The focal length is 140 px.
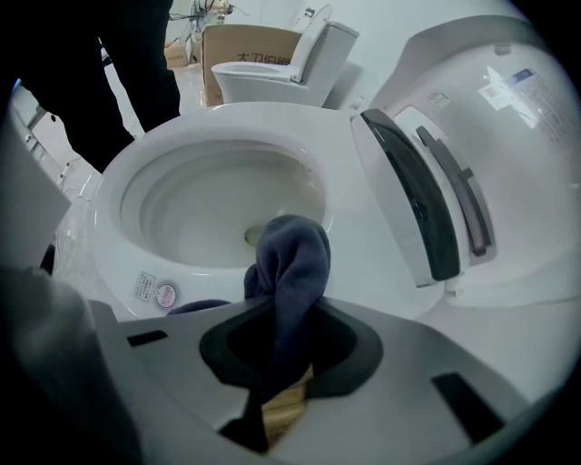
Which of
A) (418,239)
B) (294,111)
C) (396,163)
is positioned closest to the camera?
(418,239)

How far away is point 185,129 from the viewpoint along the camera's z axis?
0.161 metres

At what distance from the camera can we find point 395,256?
134 mm

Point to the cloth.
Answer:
[290,263]

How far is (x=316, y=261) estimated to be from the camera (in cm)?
9.9

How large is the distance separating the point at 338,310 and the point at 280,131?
10.02 inches

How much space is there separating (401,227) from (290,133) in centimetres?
21.7

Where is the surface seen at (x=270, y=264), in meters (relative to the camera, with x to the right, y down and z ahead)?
(-0.018, 0.028, 0.104)

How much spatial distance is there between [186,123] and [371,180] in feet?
1.023

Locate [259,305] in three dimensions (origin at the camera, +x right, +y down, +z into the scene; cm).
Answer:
(-2.2, 5.0, 8.1)

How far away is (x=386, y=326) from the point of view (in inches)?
2.12

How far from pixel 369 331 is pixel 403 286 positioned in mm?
110

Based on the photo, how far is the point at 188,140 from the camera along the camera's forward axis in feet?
0.561

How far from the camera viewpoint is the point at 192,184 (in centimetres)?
27.8

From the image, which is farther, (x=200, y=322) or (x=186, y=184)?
(x=186, y=184)

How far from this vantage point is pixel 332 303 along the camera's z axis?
8.5 cm

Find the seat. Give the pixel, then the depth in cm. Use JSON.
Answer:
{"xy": [359, 250], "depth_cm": 14.1}

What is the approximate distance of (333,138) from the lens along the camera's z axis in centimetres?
20.3

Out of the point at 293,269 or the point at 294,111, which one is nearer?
the point at 293,269
